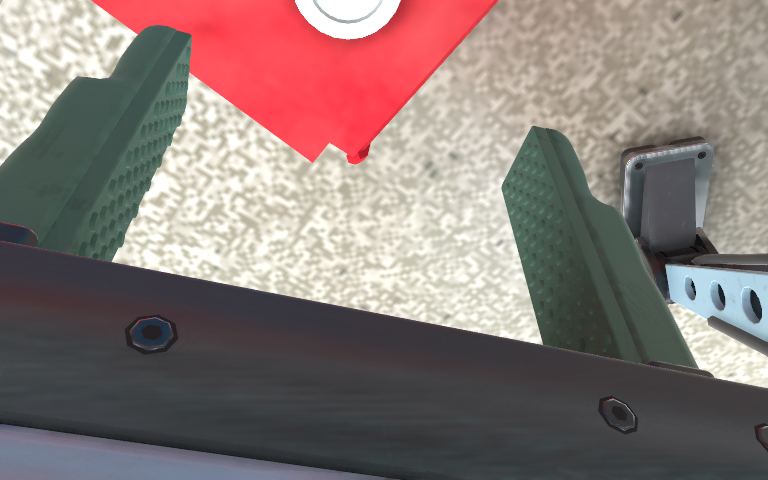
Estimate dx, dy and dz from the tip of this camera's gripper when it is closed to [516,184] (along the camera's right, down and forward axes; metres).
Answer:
(0.039, 0.016, 0.003)

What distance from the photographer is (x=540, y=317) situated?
12.6cm

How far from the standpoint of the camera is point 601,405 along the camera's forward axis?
0.068 meters

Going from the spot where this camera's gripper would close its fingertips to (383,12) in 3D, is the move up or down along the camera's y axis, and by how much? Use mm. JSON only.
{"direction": "up", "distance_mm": 70}

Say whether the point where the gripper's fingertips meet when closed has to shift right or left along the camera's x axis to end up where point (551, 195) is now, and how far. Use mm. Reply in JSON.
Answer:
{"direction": "right", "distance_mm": 42}

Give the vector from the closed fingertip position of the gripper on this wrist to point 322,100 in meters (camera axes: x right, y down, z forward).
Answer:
(-0.025, -0.039, 0.153)

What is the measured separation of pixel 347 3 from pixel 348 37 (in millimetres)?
14

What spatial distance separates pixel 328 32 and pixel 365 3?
2.1 centimetres

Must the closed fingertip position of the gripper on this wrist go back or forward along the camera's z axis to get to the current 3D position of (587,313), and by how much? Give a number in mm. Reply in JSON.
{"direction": "back", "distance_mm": 41}

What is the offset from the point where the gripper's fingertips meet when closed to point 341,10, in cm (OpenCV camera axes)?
(-1.3, -7.1, 12.0)

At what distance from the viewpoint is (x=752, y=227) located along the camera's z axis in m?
0.730

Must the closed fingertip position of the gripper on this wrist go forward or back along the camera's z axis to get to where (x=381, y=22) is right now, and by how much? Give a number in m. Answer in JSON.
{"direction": "forward", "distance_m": 0.122}

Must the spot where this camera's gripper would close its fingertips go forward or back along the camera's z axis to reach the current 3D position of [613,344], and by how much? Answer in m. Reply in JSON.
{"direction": "back", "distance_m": 0.051}

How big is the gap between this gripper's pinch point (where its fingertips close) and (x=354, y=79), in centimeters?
15.5

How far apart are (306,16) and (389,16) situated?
0.120ft

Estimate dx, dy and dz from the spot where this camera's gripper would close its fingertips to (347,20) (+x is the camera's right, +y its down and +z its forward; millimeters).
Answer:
(-11, -68, 123)

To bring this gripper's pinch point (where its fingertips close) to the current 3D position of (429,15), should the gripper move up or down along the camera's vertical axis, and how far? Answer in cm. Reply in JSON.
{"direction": "up", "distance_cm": 7.3}

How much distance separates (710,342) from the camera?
2.742 feet

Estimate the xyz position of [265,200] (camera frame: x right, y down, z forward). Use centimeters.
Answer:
(-13.1, -4.4, 67.7)

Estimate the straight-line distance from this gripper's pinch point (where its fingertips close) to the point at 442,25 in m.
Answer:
0.156
